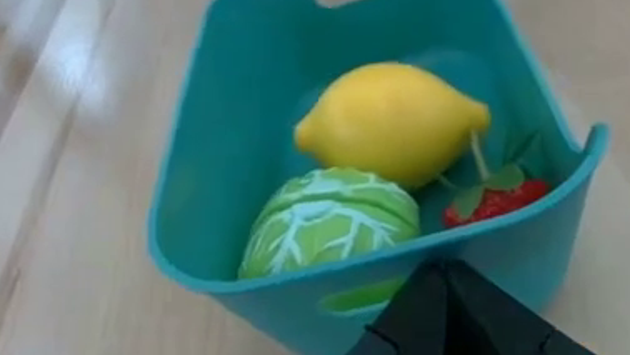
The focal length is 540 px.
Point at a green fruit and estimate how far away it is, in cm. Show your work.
Pixel: (339, 214)
Opposite edges: (251, 231), (411, 197)
Size in pixels = √((411 − 251)² + (231 − 197)²) = 164 px
Real size ≈ 4.8 cm
Depth = focal length × real size / size in pixels = 540 × 4.8 / 164 = 15.8 cm
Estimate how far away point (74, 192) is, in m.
0.232
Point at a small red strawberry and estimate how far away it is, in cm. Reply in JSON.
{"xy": [505, 190], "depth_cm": 15.2}
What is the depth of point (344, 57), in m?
0.231
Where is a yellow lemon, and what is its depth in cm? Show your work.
Pixel: (390, 122)
Opposite edges: (327, 89), (451, 163)
Size in pixels = √((451 − 327)² + (163 − 89)²) = 144 px
Real size ≈ 4.8 cm
Depth = focal length × real size / size in pixels = 540 × 4.8 / 144 = 18.0 cm
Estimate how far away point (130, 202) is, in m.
0.218
